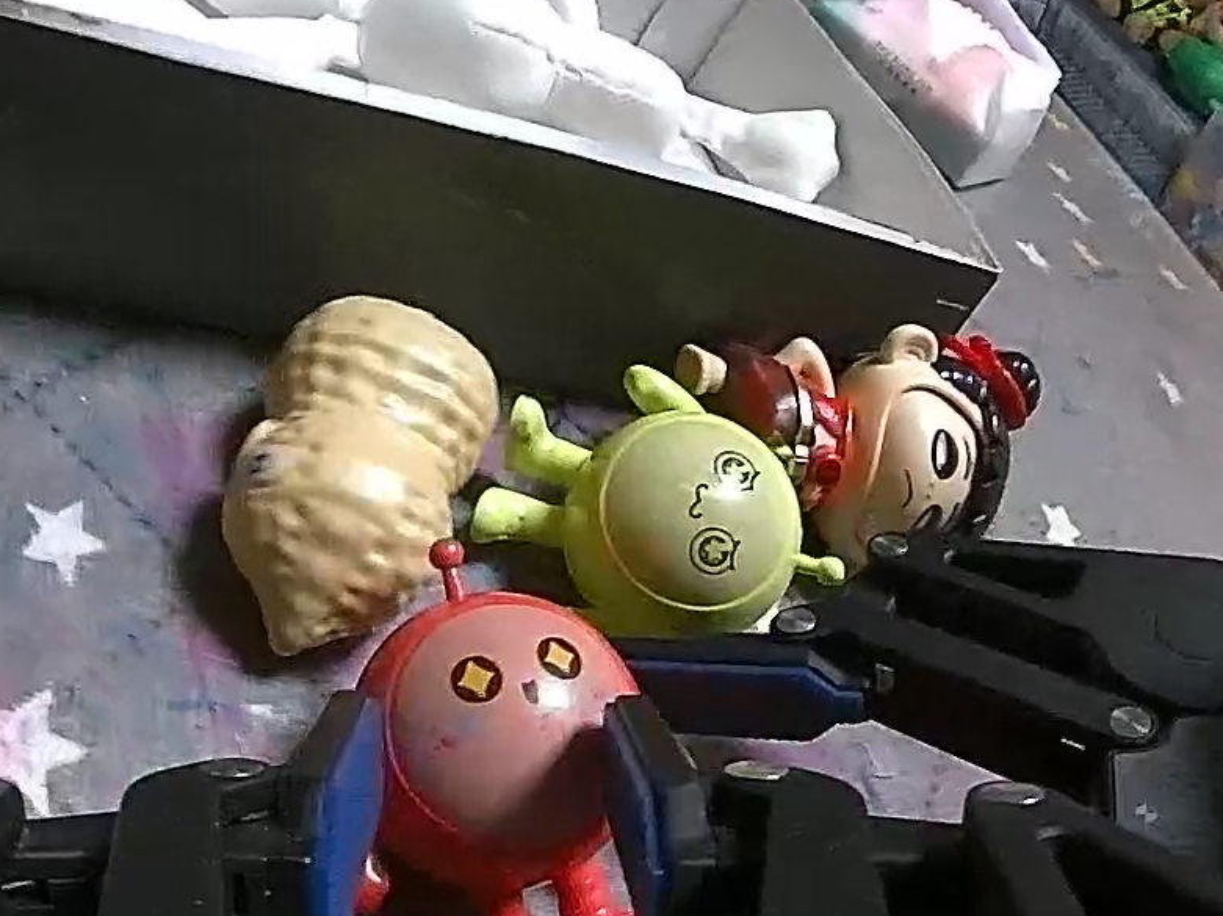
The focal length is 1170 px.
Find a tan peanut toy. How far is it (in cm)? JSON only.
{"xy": [384, 403], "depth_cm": 21.4}
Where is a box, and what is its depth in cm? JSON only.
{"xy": [61, 133], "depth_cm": 21.0}
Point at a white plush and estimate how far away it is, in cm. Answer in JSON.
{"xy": [470, 35], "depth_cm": 32.2}
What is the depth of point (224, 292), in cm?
25.1
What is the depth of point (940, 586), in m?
0.202
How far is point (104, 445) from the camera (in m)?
0.229
